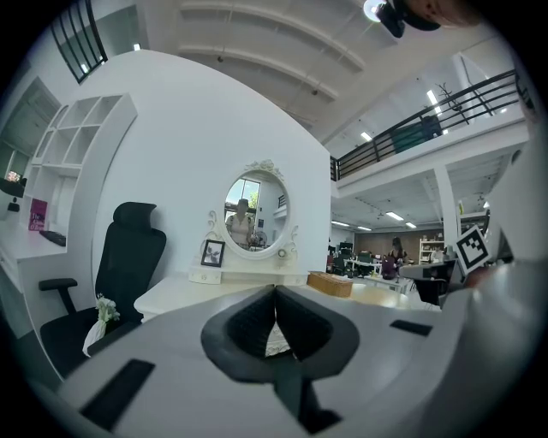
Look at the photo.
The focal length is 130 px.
Q: Would point (284,179) be farther from the viewpoint than point (352,222)?
A: no
Q: Would point (330,112) be farther from the viewpoint than point (232,300)?
A: yes
Q: Would point (248,165) be farther from the viewpoint than point (353,248)?
A: no
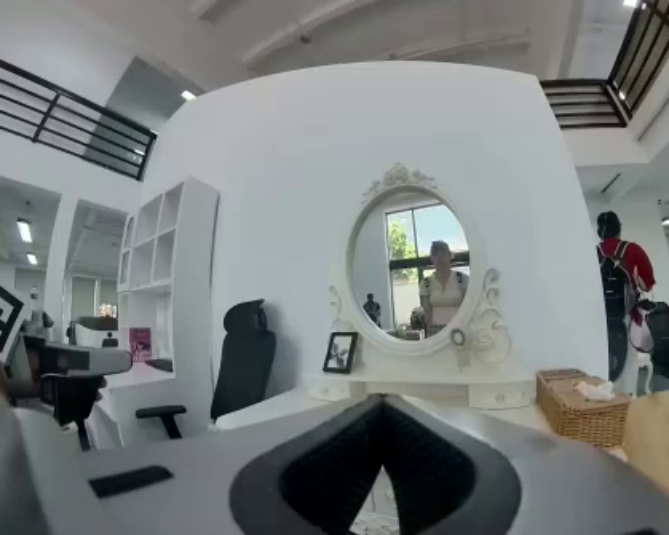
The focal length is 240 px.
Q: Would point (566,286) be farther from the viewpoint than point (269,179)?
A: no
Q: Would the wicker basket at (585,416) be farther from the viewpoint than point (369,334)?
A: no
Q: Would point (433,393) be farther from the viewpoint than point (318,288)?
A: no
